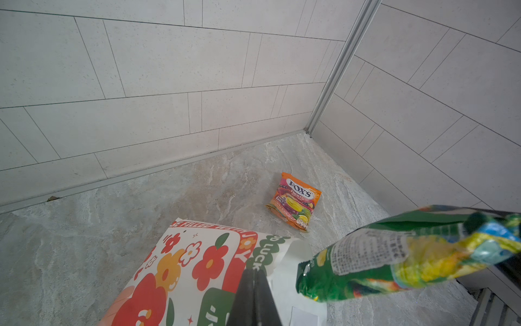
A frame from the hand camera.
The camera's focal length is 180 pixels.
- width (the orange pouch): 12 cm
